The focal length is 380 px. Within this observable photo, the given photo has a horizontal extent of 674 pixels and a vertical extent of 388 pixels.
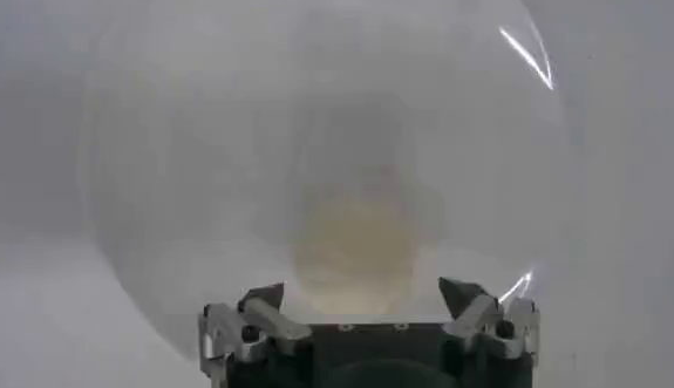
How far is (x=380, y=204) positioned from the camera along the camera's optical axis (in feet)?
0.855

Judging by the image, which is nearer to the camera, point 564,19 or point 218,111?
point 218,111

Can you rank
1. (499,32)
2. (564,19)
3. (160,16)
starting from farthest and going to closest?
1. (564,19)
2. (499,32)
3. (160,16)

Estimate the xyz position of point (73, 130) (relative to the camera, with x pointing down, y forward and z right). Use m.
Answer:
(-0.037, 0.224, -0.153)

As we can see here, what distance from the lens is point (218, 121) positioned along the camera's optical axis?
0.235 m

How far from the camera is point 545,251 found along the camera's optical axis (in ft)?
0.944

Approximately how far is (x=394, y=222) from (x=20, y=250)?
0.739 feet

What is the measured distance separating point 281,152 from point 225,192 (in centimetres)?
4.3

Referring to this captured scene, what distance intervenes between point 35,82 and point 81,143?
0.041m

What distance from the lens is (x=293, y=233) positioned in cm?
25.0

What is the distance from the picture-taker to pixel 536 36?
0.876 feet

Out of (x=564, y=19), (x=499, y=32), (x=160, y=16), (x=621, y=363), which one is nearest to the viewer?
(x=160, y=16)

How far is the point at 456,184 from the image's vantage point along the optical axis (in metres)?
0.270

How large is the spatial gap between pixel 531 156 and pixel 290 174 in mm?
172

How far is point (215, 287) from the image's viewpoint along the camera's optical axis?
0.789ft

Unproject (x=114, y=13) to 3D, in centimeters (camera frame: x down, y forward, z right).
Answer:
(-10.6, 22.6, -13.1)

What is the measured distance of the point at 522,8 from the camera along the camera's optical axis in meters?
0.259

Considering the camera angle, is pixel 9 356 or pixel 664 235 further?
pixel 664 235

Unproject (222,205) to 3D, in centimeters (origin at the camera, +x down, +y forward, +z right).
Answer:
(0.7, 23.9, -7.1)

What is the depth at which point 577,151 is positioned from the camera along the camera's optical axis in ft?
0.979

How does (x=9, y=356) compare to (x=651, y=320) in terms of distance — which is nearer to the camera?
(x=9, y=356)

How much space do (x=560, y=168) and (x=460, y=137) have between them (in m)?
0.085

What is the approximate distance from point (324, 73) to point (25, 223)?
0.197 m
